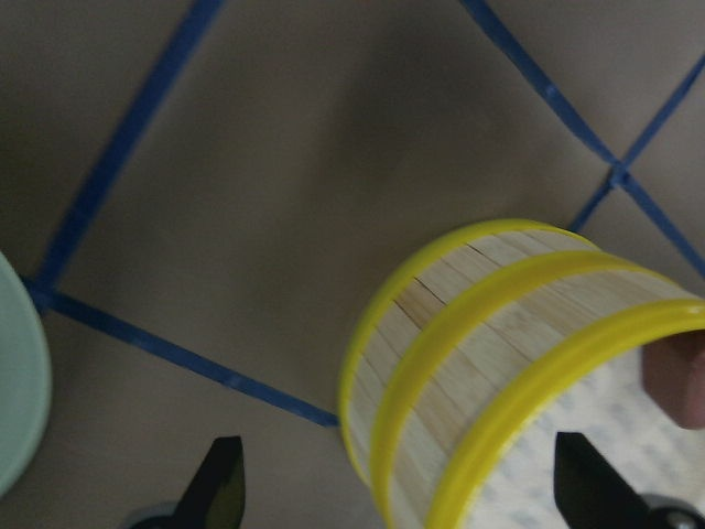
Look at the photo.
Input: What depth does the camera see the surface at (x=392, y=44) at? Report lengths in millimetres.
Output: 246 millimetres.
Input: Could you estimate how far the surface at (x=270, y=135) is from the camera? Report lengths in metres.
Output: 0.246 metres.
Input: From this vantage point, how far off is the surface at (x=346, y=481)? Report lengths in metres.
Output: 0.372 metres.
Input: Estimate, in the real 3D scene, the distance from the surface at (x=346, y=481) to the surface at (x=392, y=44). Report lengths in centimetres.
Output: 29.2 centimetres.
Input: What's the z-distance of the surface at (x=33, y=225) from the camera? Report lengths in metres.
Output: 0.230 metres.
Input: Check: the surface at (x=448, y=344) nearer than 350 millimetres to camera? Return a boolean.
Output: True
